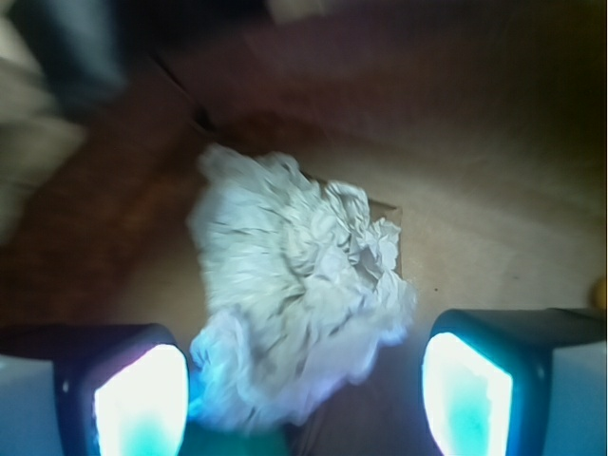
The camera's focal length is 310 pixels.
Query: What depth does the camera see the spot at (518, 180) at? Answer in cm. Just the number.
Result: 10.1
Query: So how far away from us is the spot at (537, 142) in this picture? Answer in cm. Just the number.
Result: 9.3
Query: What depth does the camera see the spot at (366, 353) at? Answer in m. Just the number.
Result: 0.069
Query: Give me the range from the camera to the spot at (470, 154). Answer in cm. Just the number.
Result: 10.5
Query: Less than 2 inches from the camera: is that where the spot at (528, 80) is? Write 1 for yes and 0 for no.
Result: 0
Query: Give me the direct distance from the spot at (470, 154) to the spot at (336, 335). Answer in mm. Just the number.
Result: 80
